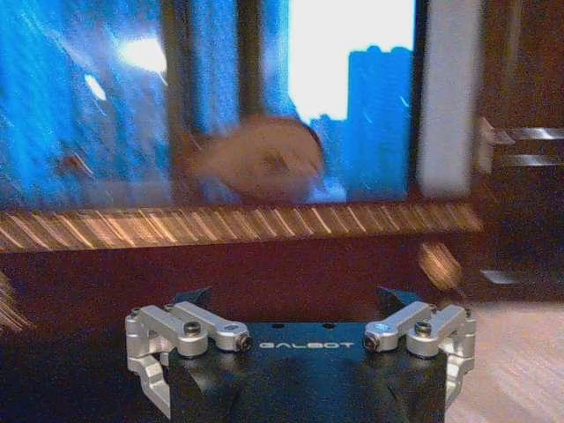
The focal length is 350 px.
How far is the spot at pixel (81,30) located from the spot at pixel (51,55)?
A. 0.27 m
B. 0.58 m
Answer: A
From where this photo was taken, how far away is the spot at pixel (464,157)?
A. 0.92 m
B. 1.76 m
Answer: B
How much is the distance from the spot at pixel (150,133) to the spot at pixel (515,135)?
A. 1.38 m
B. 2.22 m
C. 3.58 m
D. 0.86 m
Answer: B
The spot at pixel (81,30) vs the spot at pixel (515,135): how much deeper into the scene is the first?
A. 0.66 m
B. 4.14 m
C. 2.25 m
D. 1.22 m
Answer: A
Check which of the spot at pixel (480,147) and the spot at pixel (51,55) is farther from the camera.
A. the spot at pixel (51,55)
B. the spot at pixel (480,147)
Answer: A
The spot at pixel (239,105) — depth?
A. 1.22 m
B. 2.57 m
C. 1.77 m
Answer: B
depth from camera for the spot at pixel (150,133)
A. 0.35 m
B. 1.29 m
C. 2.46 m
D. 0.67 m
Answer: C
